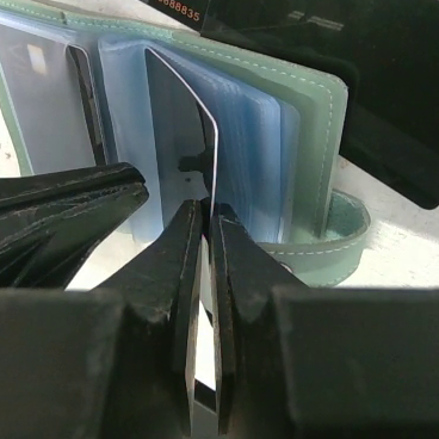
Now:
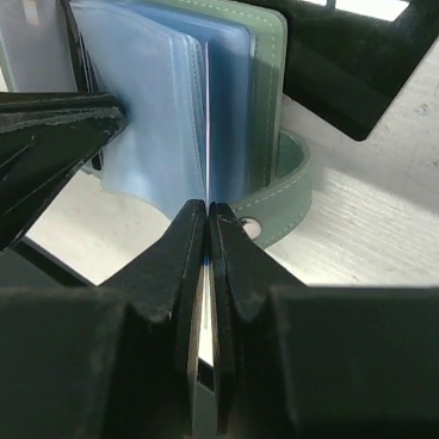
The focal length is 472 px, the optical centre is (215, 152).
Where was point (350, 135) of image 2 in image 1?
[416, 202]
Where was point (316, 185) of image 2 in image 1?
[370, 246]
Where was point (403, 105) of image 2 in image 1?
out of view
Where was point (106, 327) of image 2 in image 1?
on the gripper
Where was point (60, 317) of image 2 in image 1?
on the gripper
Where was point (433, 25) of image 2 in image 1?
out of view
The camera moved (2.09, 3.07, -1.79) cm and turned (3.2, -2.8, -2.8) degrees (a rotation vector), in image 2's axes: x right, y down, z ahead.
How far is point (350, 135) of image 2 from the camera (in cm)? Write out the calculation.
Match in image 1: (416, 202)
Lens distortion: small
Without the rotation = (416, 202) rotated by (-3.2, 2.8, 2.8) degrees = (442, 241)
Disparity in y = 241 - 135 = 106 px
Pixels from centre = 241 - 152 = 89 px
Depth = (focal length * move down - pixels from centre * move ahead) / disparity = (472 * 3.07 - 89 * (-1.79)) / 106 = (1449.04 - (-159.31)) / 106 = 1608.35 / 106 = 15.2 cm
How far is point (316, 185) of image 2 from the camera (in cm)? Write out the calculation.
Match in image 1: (370, 246)
Lens distortion: small
Without the rotation = (370, 246) rotated by (-3.2, 2.8, 2.8) degrees = (393, 284)
Disparity in y = 284 - 185 = 99 px
Pixels from centre = 284 - 152 = 132 px
Depth = (focal length * move down - pixels from centre * move ahead) / disparity = (472 * 3.07 - 132 * (-1.79)) / 99 = (1449.04 - (-236.28)) / 99 = 1685.32 / 99 = 17.0 cm
